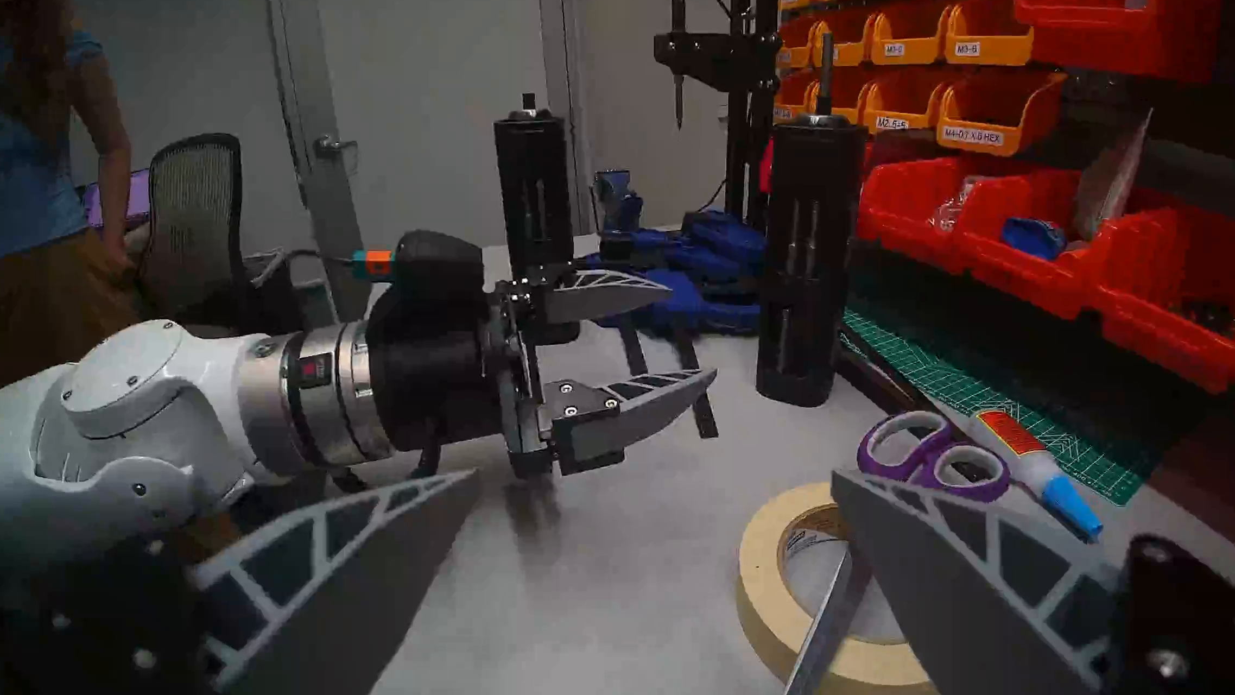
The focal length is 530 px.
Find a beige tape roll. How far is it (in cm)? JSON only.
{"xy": [874, 678], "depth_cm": 18.0}
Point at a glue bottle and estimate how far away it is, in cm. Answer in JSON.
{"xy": [994, 431], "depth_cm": 31.8}
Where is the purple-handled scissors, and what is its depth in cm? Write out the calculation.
Position in the image: (927, 446)
Edges: (866, 434), (1008, 469)
Apparent size = √((1008 − 866)² + (469 − 434)²) = 146 px
Actual size ≈ 7.7 cm
Depth = focal length × actual size / apparent size = 530 × 7.7 / 146 = 28.0 cm
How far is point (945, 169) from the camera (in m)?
0.461
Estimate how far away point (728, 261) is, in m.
0.600
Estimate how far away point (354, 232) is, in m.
2.025
